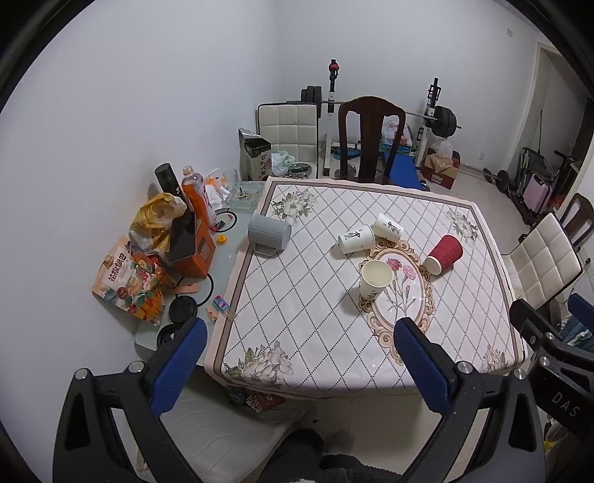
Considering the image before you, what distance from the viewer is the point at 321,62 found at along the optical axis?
163.6 cm

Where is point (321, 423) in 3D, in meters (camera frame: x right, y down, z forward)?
(0.108, 0.819, 0.858)

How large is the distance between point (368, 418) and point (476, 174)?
305.9cm

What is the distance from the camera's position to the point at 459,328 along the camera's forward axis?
0.471m

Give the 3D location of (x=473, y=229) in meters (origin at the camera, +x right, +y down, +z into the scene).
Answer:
(0.669, -0.087, 0.681)

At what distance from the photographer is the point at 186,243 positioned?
0.515 meters

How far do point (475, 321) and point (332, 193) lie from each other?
0.638m

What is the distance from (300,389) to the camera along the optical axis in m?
0.433

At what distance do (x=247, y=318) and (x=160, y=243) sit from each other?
31.8 cm

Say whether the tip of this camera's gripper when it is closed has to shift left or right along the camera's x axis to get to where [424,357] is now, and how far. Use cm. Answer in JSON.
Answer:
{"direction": "right", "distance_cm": 5.3}

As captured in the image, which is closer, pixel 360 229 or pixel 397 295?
pixel 397 295

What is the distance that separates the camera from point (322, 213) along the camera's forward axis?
73.7 centimetres

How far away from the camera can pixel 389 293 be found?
1.810 ft

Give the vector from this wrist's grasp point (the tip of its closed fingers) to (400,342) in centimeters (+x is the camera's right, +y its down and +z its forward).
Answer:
(5.1, 1.1, -3.1)

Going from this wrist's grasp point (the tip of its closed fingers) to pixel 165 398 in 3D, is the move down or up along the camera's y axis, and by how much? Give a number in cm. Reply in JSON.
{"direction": "down", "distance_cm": 2.2}

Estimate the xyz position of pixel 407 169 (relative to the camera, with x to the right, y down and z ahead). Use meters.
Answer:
(0.966, -0.722, 1.762)

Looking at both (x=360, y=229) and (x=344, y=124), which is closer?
(x=360, y=229)

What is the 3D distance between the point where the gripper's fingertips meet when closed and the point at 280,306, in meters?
0.429

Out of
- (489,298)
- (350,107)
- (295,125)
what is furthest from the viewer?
(295,125)

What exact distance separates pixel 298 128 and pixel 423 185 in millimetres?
1278

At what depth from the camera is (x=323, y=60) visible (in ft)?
5.316

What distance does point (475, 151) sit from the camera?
2.040 meters

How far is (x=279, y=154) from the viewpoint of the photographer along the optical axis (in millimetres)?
1354

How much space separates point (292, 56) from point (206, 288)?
2.250 metres

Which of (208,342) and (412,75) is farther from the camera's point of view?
(412,75)

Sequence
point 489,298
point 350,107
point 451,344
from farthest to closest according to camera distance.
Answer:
1. point 350,107
2. point 489,298
3. point 451,344

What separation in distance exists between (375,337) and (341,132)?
1.161 m
